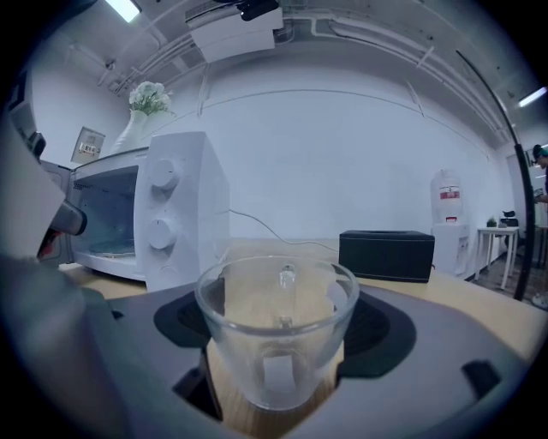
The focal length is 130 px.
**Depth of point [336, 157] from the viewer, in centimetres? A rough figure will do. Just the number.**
91

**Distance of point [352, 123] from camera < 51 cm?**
no

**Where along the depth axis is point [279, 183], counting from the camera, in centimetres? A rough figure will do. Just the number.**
96

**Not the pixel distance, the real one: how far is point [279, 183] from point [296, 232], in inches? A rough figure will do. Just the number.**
16

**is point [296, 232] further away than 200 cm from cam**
no

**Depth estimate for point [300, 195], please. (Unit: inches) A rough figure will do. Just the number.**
37

